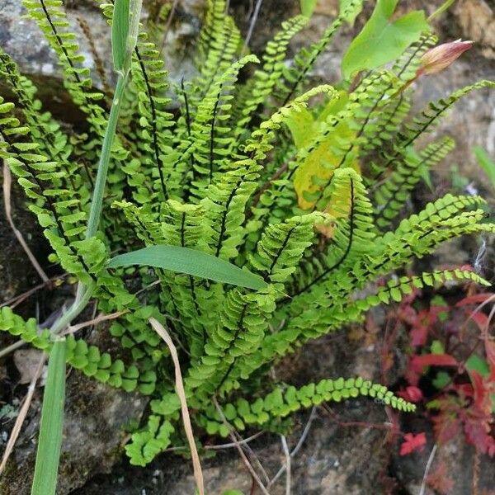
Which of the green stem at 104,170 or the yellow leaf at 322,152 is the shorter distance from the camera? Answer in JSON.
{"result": "green stem"}
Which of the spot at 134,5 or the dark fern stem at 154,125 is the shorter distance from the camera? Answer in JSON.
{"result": "spot at 134,5"}
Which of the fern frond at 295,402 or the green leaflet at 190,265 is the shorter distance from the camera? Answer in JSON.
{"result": "green leaflet"}
